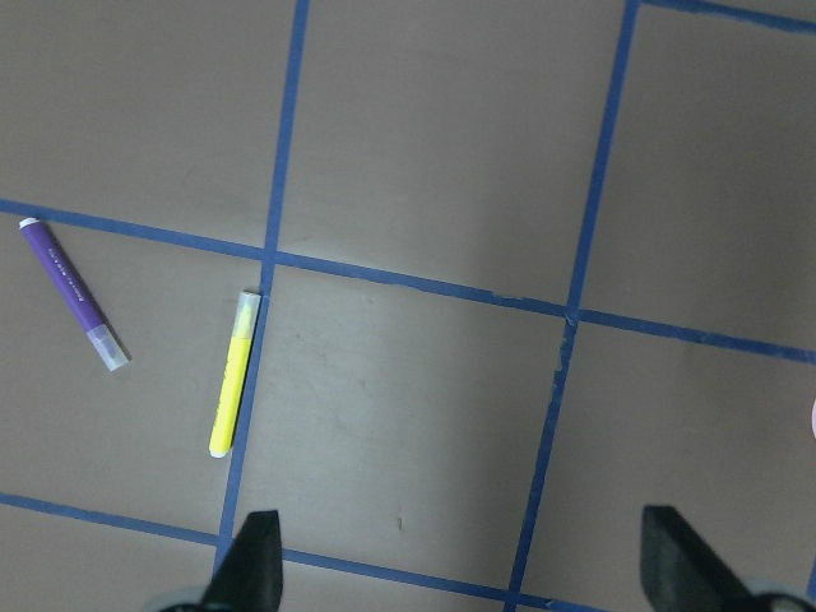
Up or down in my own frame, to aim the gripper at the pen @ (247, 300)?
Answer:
up
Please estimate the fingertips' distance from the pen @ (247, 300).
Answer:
33.7 centimeters
